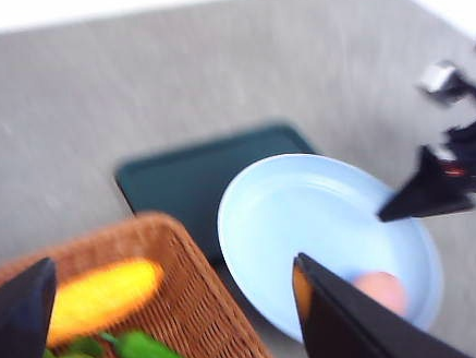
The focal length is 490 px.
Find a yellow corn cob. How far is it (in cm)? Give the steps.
Pixel: (96, 299)
Endpoints: (92, 270), (110, 325)
Size in the image = √((110 - 92)² + (325 - 270)²) = 58 px
Real size ≈ 5.0 cm
Depth = focal length · real size / size in the image = 490 · 5.0 / 58 = 42.2 cm
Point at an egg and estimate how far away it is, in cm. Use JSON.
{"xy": [381, 286], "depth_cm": 46.9}
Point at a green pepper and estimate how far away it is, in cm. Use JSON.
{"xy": [139, 351], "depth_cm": 40.8}
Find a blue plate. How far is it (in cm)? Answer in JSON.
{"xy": [290, 204], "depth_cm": 53.6}
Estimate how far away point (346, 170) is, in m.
0.550
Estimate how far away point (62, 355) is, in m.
0.414
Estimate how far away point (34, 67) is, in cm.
74.2
